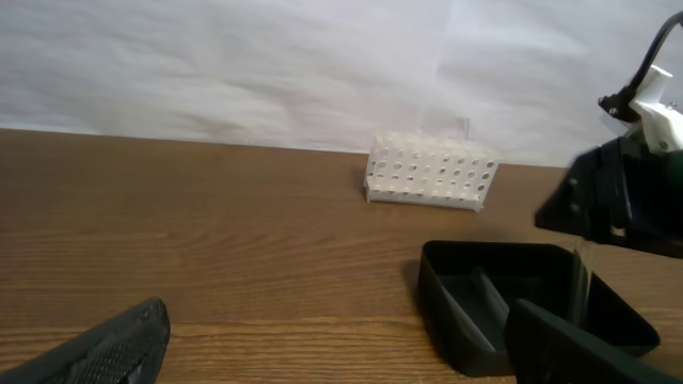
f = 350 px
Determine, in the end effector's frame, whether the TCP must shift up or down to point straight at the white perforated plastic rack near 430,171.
Down.
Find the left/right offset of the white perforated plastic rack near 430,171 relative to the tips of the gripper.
Right by 11.1 centimetres.
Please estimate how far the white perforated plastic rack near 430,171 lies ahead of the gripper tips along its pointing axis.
38.8 centimetres.
